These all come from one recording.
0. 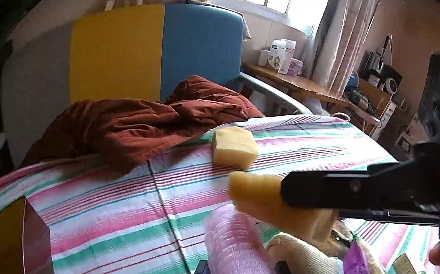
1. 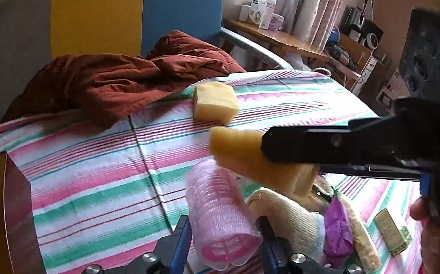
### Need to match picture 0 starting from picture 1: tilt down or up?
up

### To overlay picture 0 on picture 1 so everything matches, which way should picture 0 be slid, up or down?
up

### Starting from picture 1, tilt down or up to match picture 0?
up

